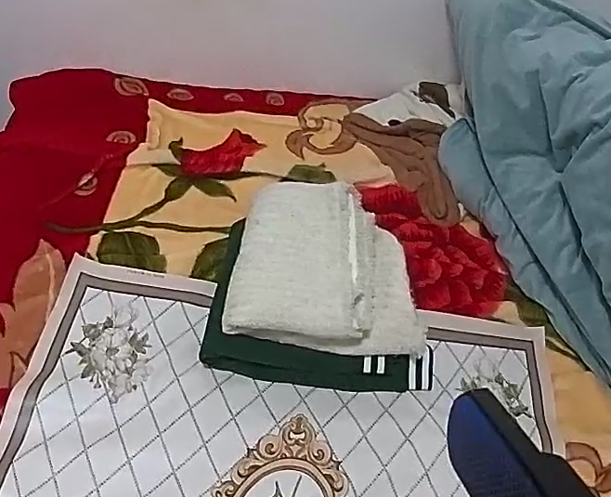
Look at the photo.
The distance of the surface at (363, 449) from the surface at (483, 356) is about 28 cm.
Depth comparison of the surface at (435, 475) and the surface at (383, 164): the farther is the surface at (383, 164).
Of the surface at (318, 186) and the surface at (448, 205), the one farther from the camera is the surface at (448, 205).
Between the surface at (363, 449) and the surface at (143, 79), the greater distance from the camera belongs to the surface at (143, 79).
